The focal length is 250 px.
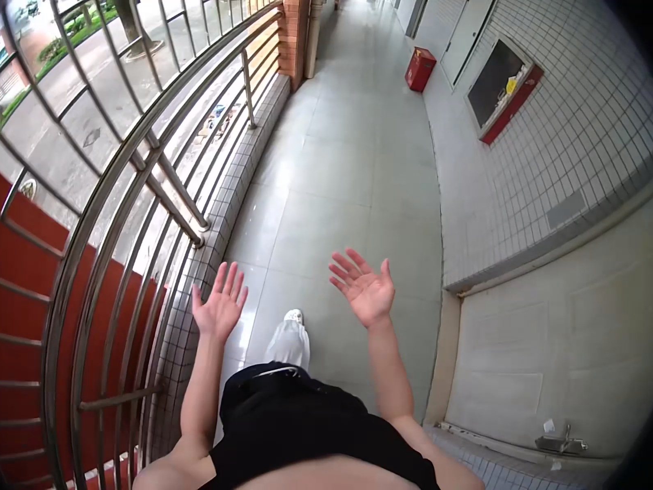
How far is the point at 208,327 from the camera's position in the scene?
40.6 cm

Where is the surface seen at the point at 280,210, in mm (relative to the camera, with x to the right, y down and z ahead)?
(-316, -242, 1721)

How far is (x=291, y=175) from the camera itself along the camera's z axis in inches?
71.35

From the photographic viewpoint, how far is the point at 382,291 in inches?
16.84

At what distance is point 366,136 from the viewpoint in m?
2.036

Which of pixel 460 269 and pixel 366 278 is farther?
pixel 460 269

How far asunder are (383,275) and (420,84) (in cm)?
288.1

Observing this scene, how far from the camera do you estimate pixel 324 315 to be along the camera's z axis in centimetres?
151.1

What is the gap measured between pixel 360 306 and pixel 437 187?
1.814 meters

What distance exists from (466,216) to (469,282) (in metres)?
0.422

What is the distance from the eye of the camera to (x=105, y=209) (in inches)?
73.84

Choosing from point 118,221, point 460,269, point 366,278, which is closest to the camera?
point 366,278

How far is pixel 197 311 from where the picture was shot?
41.6cm

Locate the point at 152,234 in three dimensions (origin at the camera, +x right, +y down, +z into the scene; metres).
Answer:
(-1.301, -0.080, 1.561)

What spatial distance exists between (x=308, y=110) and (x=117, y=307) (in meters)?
2.123

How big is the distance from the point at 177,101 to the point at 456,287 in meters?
1.857

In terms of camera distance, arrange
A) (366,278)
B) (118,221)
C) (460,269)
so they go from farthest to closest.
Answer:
(460,269) > (118,221) > (366,278)

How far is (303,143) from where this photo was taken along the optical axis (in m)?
1.913

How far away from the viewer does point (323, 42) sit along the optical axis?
3097 millimetres

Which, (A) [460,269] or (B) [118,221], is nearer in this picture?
(B) [118,221]

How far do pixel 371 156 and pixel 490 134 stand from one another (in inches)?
40.13

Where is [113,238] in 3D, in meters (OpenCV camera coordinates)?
(-0.673, -0.022, 0.587)
